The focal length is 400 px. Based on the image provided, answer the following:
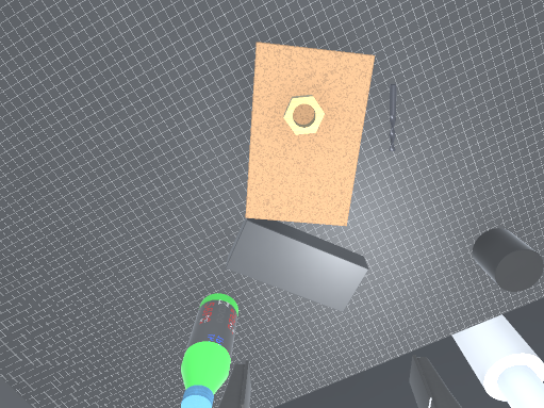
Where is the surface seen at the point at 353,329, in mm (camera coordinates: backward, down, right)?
(-552, 176, 115)

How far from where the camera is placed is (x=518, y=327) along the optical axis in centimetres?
84.9

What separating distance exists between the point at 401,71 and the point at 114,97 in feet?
1.024

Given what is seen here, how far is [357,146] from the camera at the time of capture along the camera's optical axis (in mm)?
389

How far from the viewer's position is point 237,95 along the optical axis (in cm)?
44.8

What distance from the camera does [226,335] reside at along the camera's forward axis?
0.467 metres

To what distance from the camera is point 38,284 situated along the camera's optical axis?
21.04 inches

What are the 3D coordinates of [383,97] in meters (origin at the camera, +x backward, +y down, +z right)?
(-0.445, -0.117, 0.124)

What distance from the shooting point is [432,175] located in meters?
0.474

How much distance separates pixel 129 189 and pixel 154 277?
0.121 metres

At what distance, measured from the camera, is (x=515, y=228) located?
49.6 centimetres

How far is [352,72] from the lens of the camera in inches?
14.44
